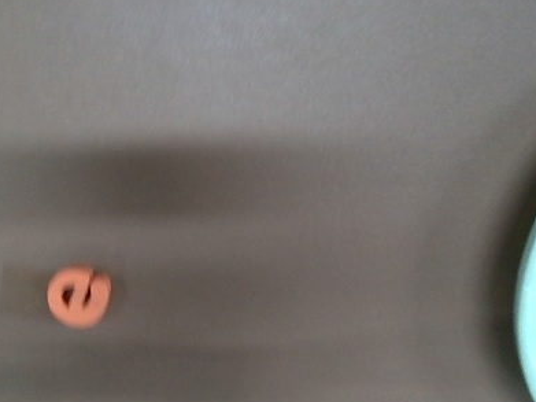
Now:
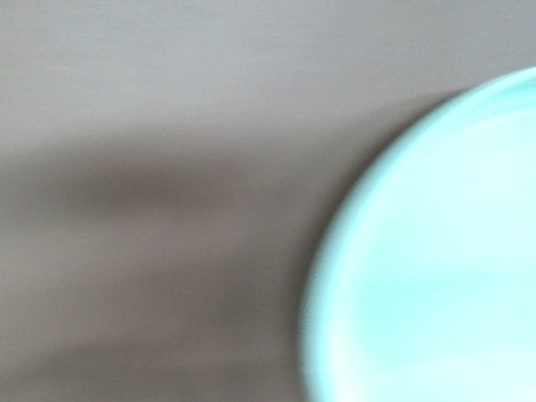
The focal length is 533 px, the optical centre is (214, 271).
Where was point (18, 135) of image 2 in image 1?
[264, 8]
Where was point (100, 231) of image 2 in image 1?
[318, 120]
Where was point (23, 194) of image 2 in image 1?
[254, 69]
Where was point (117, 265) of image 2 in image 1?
[325, 158]
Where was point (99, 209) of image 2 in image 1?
[322, 97]
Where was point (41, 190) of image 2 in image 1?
[272, 68]
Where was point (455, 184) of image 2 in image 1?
out of view
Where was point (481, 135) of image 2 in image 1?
out of view
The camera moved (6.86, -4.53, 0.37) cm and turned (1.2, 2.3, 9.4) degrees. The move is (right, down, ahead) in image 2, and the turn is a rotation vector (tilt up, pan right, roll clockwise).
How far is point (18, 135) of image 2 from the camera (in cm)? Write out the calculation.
Match in image 1: (264, 8)
Lens distortion: small
Corrected for the turn = (264, 8) rotated by (-1.2, -2.3, -9.4) degrees = (200, 19)
Disparity in x = 200 - 18 = 182 px
Pixels from centre = 200 - 214 = -14 px
Depth = (focal length * move right - pixels from centre * move ahead) / disparity = (533 * 6.86 - (-14) * 0.37) / 182 = (3656.38 - (-5.18)) / 182 = 3661.56 / 182 = 20.1 cm
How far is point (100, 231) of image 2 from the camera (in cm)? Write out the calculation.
Match in image 1: (318, 120)
Lens distortion: small
Corrected for the turn = (318, 120) rotated by (-1.2, -2.3, -9.4) degrees = (271, 120)
Disparity in x = 271 - 100 = 171 px
Pixels from centre = 271 - 214 = 57 px
Depth = (focal length * move right - pixels from centre * move ahead) / disparity = (533 * 6.86 - 57 * 0.37) / 171 = (3656.38 - 21.09) / 171 = 3635.29 / 171 = 21.3 cm
